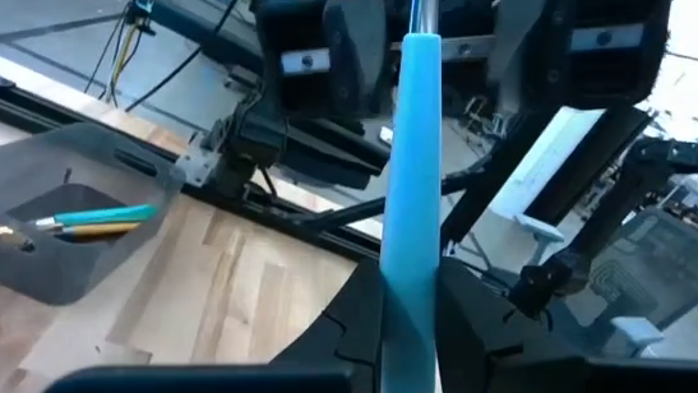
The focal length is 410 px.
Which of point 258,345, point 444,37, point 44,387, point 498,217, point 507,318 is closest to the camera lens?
point 507,318

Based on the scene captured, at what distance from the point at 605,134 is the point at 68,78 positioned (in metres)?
4.707

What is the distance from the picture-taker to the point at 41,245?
34.8cm

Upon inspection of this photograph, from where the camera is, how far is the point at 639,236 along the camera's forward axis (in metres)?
1.770

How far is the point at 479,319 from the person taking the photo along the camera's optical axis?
7.1cm

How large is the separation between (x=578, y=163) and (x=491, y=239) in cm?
152.8

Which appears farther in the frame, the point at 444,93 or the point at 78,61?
the point at 78,61

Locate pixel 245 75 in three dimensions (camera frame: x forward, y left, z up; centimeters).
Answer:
(101.7, 25.0, 29.2)

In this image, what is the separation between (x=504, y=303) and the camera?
77 mm

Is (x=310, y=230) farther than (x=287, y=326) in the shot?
Yes

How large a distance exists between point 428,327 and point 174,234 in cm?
51.1

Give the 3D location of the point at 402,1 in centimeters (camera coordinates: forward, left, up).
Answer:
(21.1, -2.8, 9.9)

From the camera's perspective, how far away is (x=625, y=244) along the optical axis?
181.6 cm

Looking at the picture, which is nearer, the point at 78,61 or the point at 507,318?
the point at 507,318

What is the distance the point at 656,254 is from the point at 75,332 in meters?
2.002

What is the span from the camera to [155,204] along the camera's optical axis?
534mm

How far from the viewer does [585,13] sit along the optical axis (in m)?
0.174

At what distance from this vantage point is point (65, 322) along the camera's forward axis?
0.371 meters

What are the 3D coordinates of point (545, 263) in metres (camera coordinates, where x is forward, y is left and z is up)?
(0.770, -0.375, -0.128)

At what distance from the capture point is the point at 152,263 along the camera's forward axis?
478mm

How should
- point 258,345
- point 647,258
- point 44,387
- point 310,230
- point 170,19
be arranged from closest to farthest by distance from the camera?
point 44,387 → point 258,345 → point 310,230 → point 170,19 → point 647,258

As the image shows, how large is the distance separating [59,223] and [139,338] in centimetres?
15.3

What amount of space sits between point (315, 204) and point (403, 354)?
2.303 feet
